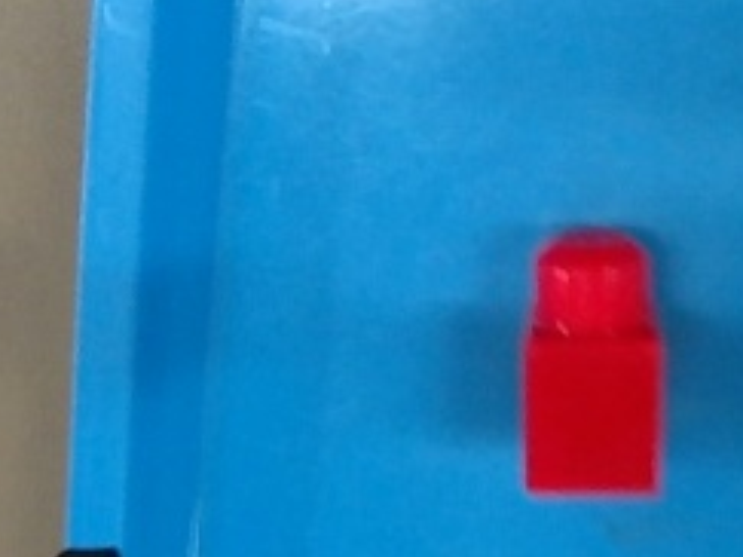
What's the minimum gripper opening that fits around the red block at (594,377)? 1.2 inches
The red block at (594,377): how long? 2.4 inches
